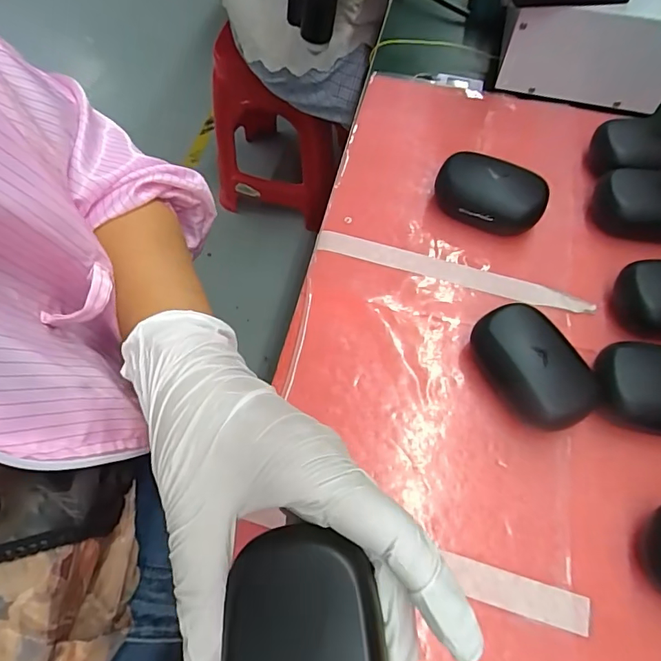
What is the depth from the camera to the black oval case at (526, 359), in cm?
30.7
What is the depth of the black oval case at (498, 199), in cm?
37.9
